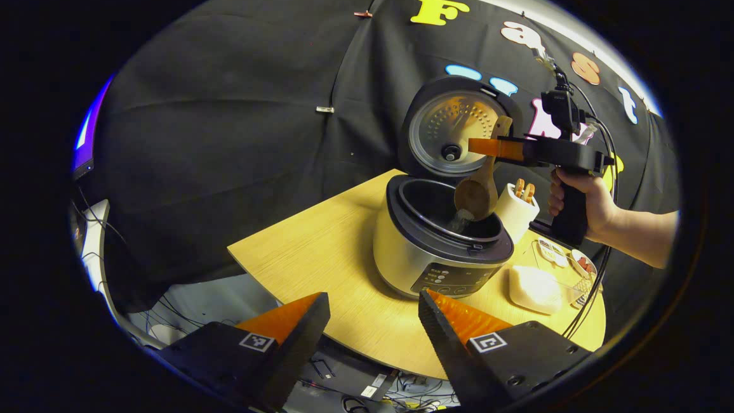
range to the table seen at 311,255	35.6 centimeters.
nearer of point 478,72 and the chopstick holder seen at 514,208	The chopstick holder seen at 514,208.
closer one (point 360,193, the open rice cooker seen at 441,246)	The open rice cooker seen at 441,246.
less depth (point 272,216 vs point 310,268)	Point 310,268.
